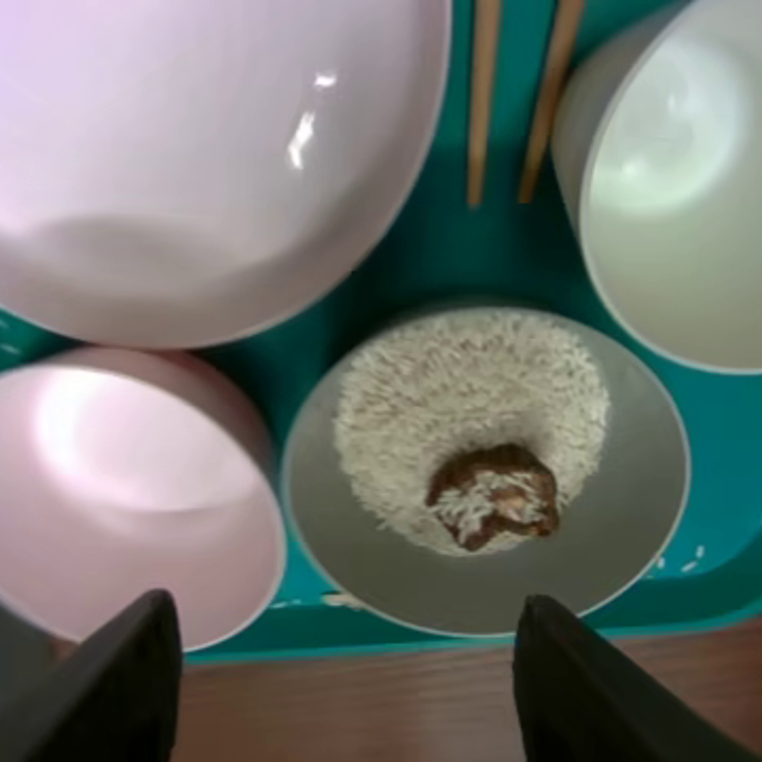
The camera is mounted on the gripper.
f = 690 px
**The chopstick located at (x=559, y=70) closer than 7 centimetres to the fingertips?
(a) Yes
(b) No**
b

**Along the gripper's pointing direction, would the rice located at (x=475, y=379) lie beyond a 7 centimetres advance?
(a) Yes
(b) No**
a

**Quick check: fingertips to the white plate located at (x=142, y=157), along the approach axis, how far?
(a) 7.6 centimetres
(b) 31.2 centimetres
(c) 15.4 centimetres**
c

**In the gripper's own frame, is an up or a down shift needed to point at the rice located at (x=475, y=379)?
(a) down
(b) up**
a

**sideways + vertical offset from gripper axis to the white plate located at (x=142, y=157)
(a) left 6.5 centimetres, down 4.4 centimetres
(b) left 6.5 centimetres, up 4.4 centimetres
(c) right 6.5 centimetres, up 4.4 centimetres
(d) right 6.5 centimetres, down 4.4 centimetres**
b

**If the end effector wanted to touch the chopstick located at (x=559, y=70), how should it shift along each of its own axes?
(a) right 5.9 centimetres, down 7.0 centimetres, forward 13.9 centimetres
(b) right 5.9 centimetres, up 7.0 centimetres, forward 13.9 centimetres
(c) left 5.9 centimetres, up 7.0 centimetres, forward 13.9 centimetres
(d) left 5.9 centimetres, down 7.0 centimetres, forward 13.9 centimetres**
b

